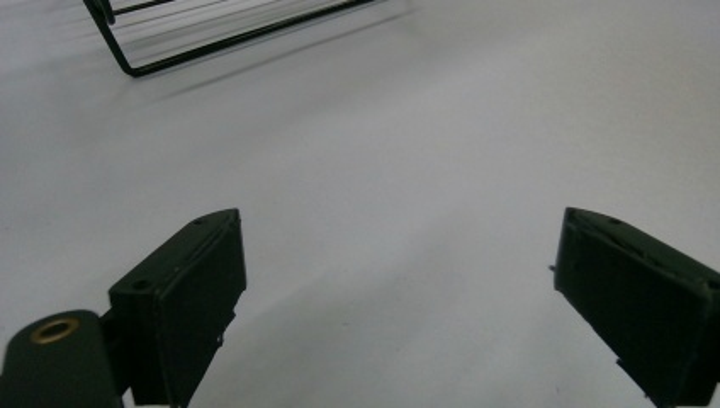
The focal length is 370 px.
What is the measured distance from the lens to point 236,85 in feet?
0.651

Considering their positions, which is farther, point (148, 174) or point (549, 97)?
point (549, 97)

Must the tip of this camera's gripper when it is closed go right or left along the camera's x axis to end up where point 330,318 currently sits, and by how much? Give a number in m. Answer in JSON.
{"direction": "left", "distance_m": 0.020}

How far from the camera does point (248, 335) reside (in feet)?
0.407

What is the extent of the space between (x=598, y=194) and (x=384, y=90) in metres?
0.119

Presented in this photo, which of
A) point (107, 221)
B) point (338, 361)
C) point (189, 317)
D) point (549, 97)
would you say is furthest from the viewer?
point (549, 97)

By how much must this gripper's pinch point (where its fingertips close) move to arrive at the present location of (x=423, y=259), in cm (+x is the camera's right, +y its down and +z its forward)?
(1.5, 1.4, 3.2)

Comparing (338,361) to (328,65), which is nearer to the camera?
(338,361)

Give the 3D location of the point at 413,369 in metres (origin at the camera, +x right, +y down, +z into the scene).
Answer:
(0.017, 0.055, 0.121)

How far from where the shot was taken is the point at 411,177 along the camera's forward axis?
169 millimetres

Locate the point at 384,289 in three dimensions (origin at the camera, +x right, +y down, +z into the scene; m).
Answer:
(0.009, 0.032, 0.137)

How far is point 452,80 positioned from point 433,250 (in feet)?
0.376

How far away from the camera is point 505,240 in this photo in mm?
153

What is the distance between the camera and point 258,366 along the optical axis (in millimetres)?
119

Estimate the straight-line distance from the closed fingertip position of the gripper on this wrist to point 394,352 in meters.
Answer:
0.044

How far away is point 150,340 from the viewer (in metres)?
0.061

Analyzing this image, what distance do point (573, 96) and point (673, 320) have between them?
185 mm

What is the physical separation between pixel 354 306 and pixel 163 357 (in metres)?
0.078

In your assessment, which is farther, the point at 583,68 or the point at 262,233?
the point at 583,68

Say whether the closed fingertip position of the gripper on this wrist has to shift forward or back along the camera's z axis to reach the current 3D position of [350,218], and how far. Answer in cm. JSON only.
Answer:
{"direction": "forward", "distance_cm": 4.1}

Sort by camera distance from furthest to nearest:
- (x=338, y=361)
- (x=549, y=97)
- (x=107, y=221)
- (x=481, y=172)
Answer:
(x=549, y=97), (x=481, y=172), (x=107, y=221), (x=338, y=361)

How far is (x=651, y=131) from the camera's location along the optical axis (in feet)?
0.656

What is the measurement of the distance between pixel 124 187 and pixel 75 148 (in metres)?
0.036

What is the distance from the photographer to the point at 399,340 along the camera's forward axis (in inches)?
4.98

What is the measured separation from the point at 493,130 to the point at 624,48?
0.141m

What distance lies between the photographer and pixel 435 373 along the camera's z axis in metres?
0.121

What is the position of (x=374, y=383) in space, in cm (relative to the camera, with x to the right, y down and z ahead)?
(0.4, 5.8, 11.8)
